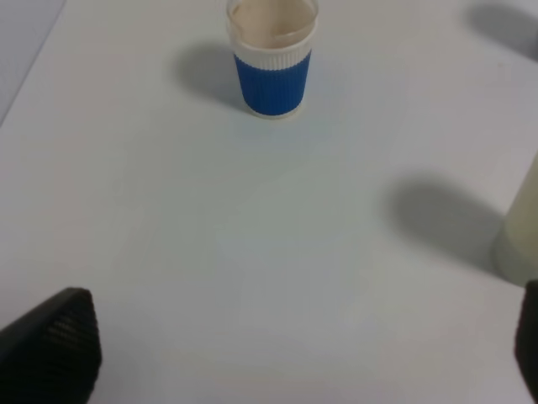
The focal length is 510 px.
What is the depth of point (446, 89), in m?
0.484
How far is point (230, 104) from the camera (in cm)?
47.9
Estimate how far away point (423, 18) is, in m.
0.556
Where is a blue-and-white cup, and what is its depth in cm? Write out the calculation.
Location: (271, 54)
Edge pixels: (235, 59), (309, 59)
Size in pixels = 309 − 235 = 74 px
True size ≈ 6.0 cm
Distance = focal length × true size / size in pixels = 510 × 6.0 / 74 = 41.4 cm
